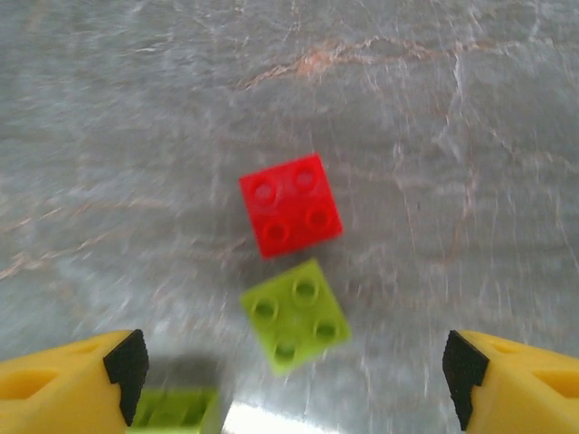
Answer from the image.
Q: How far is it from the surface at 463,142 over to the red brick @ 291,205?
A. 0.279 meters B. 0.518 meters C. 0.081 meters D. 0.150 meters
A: C
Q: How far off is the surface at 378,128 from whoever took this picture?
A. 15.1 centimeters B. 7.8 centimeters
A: A
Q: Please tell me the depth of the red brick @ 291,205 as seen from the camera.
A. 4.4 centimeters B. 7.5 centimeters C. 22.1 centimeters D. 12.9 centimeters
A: D
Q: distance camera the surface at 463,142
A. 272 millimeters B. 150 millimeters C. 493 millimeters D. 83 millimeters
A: B
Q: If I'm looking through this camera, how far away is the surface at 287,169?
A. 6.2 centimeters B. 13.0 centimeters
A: B
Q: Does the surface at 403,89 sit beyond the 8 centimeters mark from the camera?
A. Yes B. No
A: A
